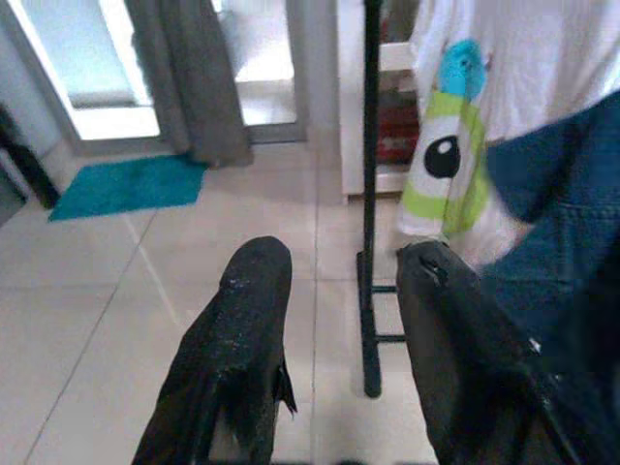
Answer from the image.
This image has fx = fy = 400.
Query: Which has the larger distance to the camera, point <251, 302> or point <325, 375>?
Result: My answer is point <325, 375>.
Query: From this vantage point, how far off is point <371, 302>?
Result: Around 35.0 in.
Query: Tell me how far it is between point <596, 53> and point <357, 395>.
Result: Around 26.7 in.
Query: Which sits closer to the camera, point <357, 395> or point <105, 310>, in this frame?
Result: Pretty sure it's point <357, 395>.
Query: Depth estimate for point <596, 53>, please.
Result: It's about 16.1 in away.
